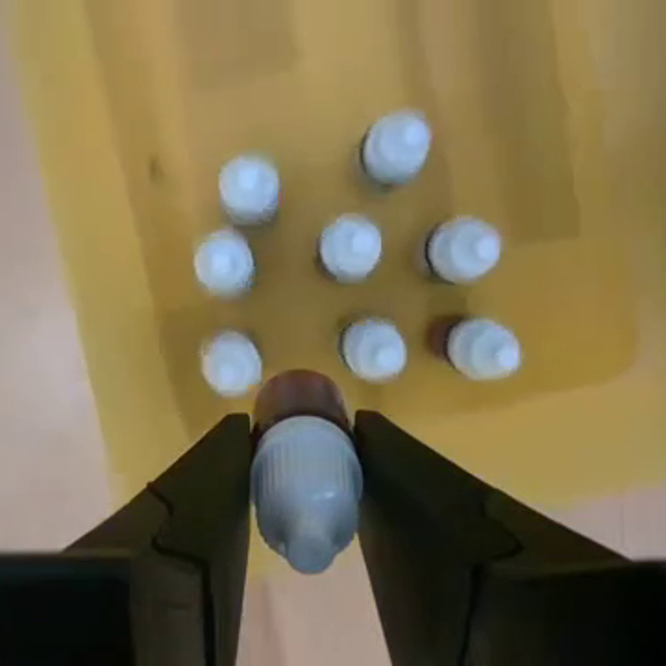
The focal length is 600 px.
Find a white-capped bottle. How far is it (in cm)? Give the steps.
Pixel: (352, 239)
Edges: (326, 271), (374, 224)
Size in the image = sqrt((374 - 326)**2 + (271 - 224)**2) = 67 px
Actual size ~ 1.9 cm
Distance from the camera = focal length * actual size / size in the image = 600 * 1.9 / 67 = 17.0 cm
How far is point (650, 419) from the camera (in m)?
0.216
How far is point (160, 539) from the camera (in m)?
0.063
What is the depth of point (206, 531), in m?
0.065
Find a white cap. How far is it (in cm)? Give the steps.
Pixel: (308, 474)
Edges: (307, 417), (307, 572)
Size in the image = 572 - 417 = 155 px
Actual size ~ 2.2 cm
Distance from the camera = focal length * actual size / size in the image = 600 * 2.2 / 155 = 8.5 cm
